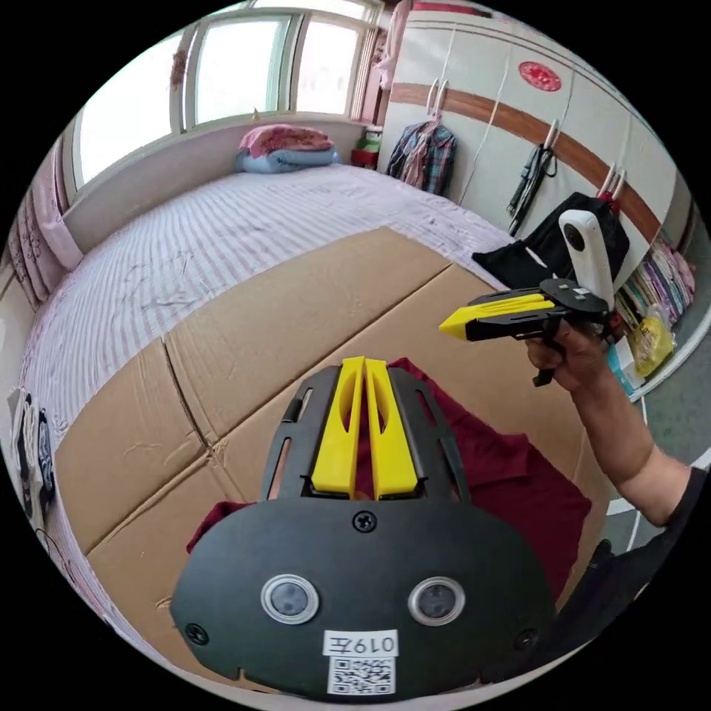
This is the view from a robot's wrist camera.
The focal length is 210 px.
Find the depth of the spot at pixel x=466, y=201. I need it in cm. Leave out the unit.
206.5

Measure the spot at pixel x=466, y=201 to the spot at pixel x=275, y=315, straight line. I need it in cm. Leave out the unit.
300.7

How far away from the viewer does the spot at pixel x=275, y=315 sit? I need it in cm. Leave out the unit.
52.9

